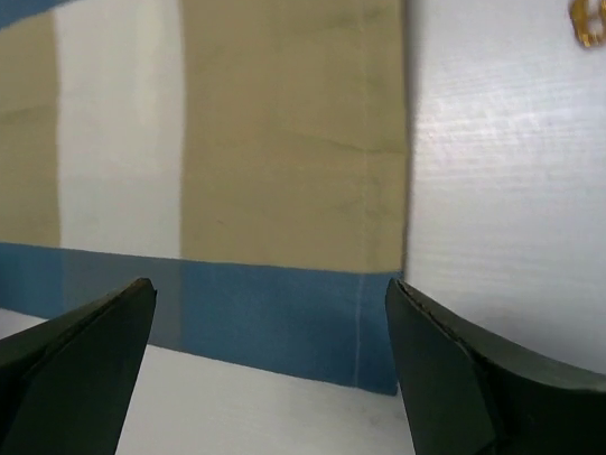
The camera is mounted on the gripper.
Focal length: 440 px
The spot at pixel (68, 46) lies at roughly 35.3 cm from the camera.
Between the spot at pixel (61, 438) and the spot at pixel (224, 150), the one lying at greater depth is the spot at pixel (224, 150).
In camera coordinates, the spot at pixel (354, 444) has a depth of 24.2 cm.
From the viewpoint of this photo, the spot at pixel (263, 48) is 26.3 cm away.
